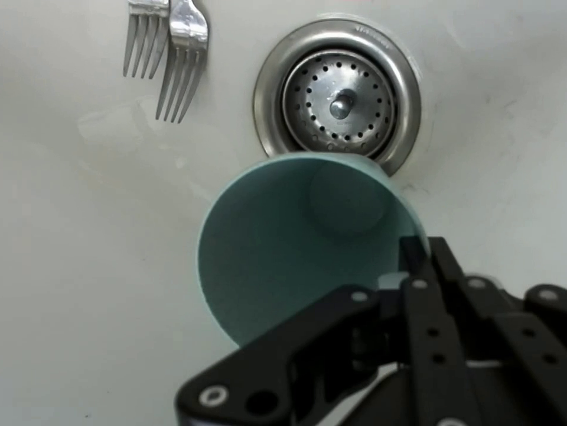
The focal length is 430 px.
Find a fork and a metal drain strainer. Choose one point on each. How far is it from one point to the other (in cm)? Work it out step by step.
Fork: at (189, 28), depth ~ 29.1 cm
Metal drain strainer: at (339, 102), depth ~ 30.6 cm
Offset across the image ~ 11.0 cm
Depth offset = 30.6 - 29.1 = 1.5 cm
Total distance = sqrt(offset across the image**2 + depth offset**2) = sqrt(11.0**2 + 1.5**2) = 11.1 cm
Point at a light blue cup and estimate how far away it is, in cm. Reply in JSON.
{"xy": [308, 222], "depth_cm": 27.8}
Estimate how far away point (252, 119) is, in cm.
31.2
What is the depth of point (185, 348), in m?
0.34
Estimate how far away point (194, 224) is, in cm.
33.4
